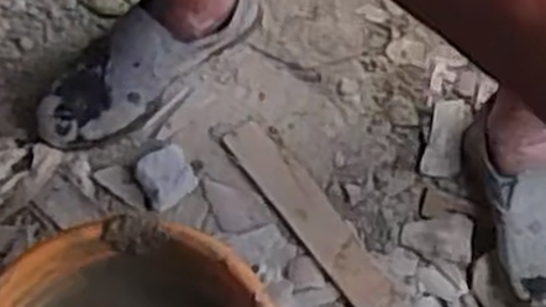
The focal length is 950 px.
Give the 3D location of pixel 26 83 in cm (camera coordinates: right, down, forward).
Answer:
(-25.7, -7.5, 104.8)

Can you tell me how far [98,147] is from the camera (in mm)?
1004

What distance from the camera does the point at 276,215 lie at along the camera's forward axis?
959 mm

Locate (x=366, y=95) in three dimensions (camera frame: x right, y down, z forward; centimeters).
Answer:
(10.1, -6.3, 102.7)

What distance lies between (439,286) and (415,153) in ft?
0.49

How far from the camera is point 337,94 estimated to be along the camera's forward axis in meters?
1.03

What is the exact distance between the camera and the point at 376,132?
100.5cm

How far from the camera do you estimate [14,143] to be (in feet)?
3.28

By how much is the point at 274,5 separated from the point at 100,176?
0.28m

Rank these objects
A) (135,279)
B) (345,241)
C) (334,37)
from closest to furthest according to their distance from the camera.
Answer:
(135,279) < (345,241) < (334,37)

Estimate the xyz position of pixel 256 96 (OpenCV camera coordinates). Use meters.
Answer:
(-0.017, -0.061, 1.031)

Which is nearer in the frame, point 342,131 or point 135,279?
point 135,279

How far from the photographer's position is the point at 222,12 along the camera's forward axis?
99.0 cm

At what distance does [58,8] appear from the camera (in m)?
1.09

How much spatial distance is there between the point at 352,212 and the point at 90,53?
319 mm

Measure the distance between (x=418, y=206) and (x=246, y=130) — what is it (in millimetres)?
197

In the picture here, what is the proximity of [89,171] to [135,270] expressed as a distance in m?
0.22

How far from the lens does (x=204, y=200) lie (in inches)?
38.21

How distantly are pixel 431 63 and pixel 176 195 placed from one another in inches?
12.29

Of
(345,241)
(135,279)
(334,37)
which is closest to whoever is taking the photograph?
(135,279)

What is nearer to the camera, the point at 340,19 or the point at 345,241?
the point at 345,241

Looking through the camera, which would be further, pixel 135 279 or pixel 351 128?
pixel 351 128

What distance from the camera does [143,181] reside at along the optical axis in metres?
0.97
